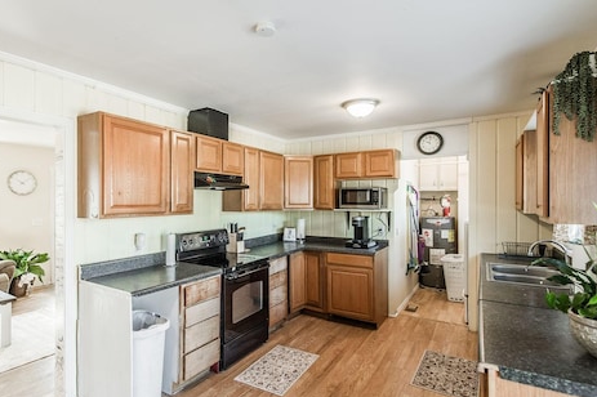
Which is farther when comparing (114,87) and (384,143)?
(384,143)

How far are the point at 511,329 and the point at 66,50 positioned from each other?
2921 mm

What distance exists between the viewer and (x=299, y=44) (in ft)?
6.81

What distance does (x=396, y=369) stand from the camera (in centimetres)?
315

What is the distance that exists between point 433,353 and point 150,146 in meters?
3.30

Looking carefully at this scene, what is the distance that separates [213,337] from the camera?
2.81 m

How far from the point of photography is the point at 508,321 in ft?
5.89

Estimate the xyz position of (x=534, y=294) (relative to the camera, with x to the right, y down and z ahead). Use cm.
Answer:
(146, 60, 231)

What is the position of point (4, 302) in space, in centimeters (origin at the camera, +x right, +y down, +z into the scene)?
(-301, 106, 309)

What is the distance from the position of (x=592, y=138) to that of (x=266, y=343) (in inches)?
121

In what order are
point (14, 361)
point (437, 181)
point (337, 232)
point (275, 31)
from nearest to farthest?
point (275, 31) → point (14, 361) → point (337, 232) → point (437, 181)

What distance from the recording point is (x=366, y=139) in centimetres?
477

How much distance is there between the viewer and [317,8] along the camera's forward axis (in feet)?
5.58

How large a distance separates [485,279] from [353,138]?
8.49ft

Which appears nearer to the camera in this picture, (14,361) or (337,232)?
(14,361)

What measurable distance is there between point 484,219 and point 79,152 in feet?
13.6

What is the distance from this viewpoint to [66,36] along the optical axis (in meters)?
1.83

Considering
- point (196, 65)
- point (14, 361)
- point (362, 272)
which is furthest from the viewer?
point (362, 272)

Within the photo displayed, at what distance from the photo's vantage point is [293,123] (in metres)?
4.18

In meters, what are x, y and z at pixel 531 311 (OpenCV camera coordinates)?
(1.23, 0.61, 1.98)

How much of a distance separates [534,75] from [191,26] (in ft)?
8.32

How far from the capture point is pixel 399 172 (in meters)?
4.51

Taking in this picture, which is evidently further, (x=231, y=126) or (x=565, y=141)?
(x=231, y=126)
